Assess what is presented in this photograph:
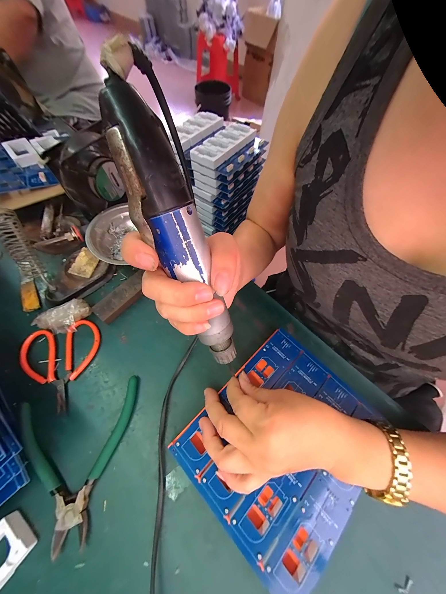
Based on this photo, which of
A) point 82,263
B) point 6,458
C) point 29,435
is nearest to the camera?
point 6,458

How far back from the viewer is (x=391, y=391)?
1.057 feet

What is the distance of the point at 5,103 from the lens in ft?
1.170

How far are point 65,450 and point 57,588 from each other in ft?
0.330

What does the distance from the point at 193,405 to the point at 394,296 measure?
9.18 inches

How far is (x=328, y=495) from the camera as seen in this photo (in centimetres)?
19.6

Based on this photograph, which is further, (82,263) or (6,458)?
(82,263)

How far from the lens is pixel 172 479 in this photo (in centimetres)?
21.1

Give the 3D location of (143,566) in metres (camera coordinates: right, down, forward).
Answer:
(-0.072, 0.245, 0.182)

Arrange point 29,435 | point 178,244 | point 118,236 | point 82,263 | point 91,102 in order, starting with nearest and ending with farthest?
point 178,244
point 29,435
point 82,263
point 118,236
point 91,102

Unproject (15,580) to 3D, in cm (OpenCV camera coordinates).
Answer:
(-18.0, 24.7, 17.5)

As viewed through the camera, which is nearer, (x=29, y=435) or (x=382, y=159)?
(x=382, y=159)

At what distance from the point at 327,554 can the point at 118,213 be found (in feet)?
1.605

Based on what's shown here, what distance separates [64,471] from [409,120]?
0.427 metres

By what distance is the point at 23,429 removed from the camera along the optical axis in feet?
0.723

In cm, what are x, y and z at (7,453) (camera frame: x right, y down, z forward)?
(-19.8, 14.4, 18.4)

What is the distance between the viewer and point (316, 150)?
0.595 feet

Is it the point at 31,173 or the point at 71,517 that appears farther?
the point at 31,173

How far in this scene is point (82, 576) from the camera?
0.178 m

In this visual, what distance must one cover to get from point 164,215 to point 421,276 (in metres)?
0.188

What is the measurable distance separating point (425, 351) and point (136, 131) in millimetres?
246

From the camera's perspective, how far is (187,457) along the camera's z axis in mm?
204

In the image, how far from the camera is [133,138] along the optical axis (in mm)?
107
